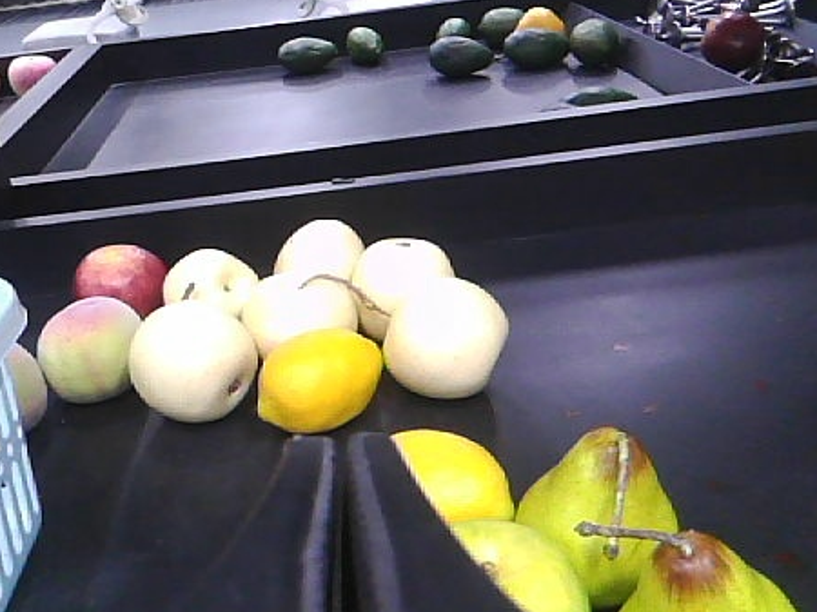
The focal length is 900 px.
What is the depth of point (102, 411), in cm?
65.5
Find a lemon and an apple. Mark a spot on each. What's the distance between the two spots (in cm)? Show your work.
Lemon: pixel (320, 378), depth ~ 57.1 cm
Apple: pixel (195, 353), depth ~ 59.3 cm
Difference in the image plane ~ 8.4 cm
Depth difference = 59.3 - 57.1 = 2.2 cm
Distance = sqrt(difference in the image plane**2 + depth difference**2) = sqrt(8.4**2 + 2.2**2) = 8.7 cm
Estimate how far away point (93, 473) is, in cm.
59.1
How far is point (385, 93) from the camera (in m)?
1.35
